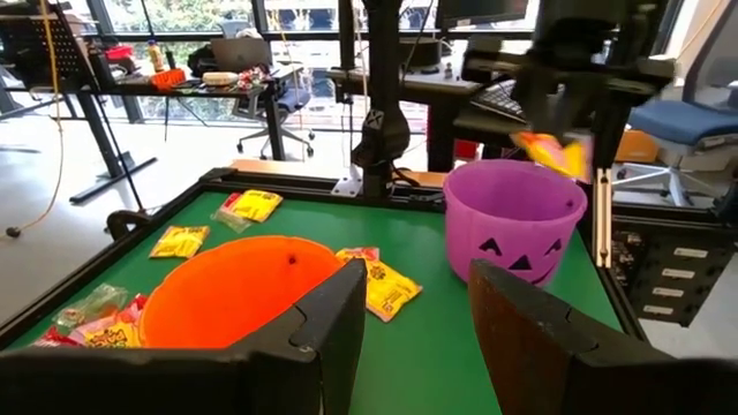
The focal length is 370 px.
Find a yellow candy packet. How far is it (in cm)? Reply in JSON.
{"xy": [393, 288], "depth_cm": 50.2}
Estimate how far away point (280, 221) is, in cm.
66.6
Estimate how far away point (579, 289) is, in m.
0.506
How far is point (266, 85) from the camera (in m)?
2.016
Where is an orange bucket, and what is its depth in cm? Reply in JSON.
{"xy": [236, 286], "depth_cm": 39.1}
